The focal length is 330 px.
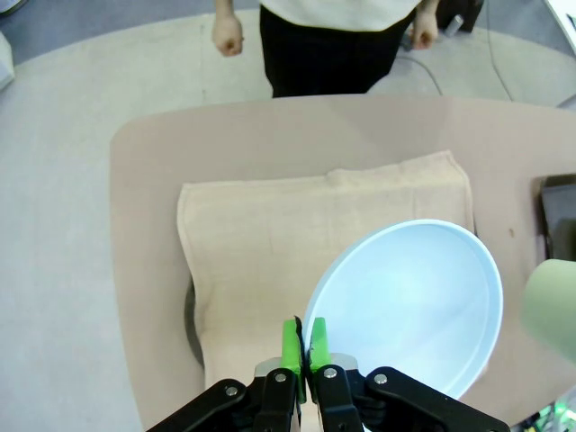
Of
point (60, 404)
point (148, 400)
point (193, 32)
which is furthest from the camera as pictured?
point (193, 32)

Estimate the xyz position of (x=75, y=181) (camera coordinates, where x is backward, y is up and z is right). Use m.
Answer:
(-1.127, 0.168, -0.833)

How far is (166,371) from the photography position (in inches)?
14.74

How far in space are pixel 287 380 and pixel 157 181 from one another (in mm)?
365

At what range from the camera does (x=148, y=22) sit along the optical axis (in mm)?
1297

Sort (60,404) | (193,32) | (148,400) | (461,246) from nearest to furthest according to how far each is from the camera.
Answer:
(461,246) → (148,400) → (60,404) → (193,32)

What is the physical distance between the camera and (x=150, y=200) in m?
0.402

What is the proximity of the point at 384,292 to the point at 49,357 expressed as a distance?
1.390m

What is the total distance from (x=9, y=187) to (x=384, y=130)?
1476 mm

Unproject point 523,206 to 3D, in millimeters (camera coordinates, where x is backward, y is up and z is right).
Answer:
(-450, 28, 410)

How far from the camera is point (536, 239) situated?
43.7 cm

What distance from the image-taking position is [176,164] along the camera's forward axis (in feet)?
1.359

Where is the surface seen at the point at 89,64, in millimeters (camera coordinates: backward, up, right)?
(-1207, 737, -894)

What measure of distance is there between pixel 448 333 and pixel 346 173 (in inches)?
12.31

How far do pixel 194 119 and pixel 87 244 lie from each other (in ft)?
3.108

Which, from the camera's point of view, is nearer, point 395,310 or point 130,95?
point 395,310

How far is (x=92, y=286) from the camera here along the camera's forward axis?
1.081 meters

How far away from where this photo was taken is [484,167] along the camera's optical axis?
461 mm

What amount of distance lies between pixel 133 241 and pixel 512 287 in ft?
1.858

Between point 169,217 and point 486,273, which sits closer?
point 486,273

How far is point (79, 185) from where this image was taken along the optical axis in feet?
3.701

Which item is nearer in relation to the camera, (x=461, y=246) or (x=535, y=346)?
(x=461, y=246)

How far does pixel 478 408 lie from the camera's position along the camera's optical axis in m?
0.393
